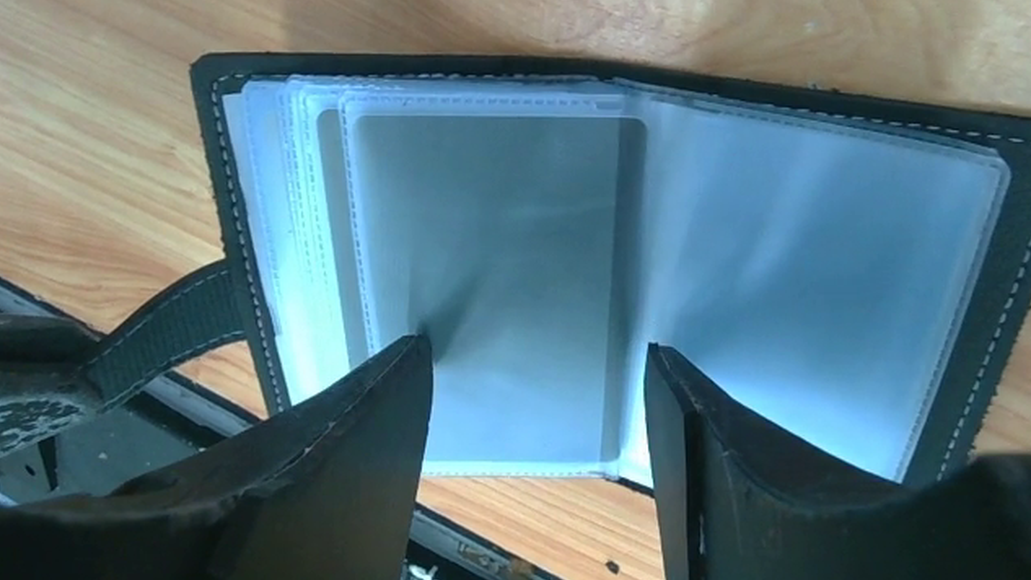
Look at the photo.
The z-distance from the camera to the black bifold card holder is 13 cm.
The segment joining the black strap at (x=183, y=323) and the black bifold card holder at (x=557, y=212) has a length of 8 cm.
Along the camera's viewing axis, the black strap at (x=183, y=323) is 14 cm out.
